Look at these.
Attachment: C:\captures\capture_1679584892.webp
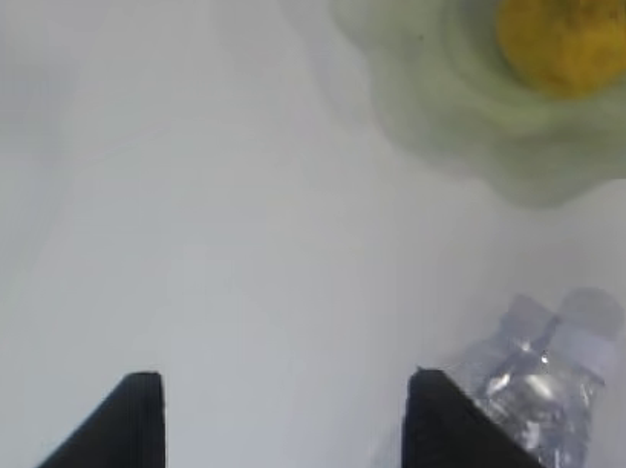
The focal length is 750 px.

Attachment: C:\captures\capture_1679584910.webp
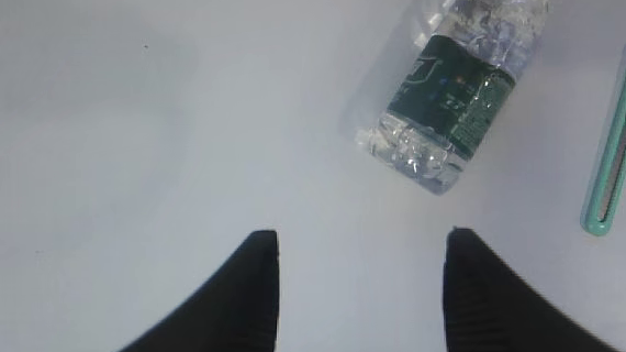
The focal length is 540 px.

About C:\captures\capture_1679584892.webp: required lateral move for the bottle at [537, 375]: right
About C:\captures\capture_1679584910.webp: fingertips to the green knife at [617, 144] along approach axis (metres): 0.23
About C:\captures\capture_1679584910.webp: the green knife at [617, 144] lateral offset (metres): right 0.17
